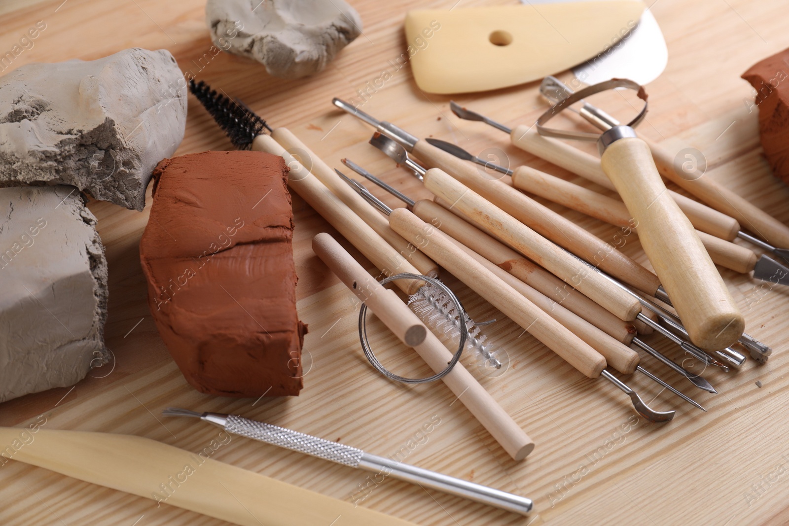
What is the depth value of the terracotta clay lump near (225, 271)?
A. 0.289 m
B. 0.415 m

A

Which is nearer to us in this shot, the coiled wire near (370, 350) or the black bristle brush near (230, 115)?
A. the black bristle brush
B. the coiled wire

B

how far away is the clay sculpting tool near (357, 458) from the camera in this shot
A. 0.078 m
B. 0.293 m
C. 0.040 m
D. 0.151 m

B

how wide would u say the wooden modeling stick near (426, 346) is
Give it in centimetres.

0.8 cm.

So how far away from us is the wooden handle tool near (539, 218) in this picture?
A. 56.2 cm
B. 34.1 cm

B

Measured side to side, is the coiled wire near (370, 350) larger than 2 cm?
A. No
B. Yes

B

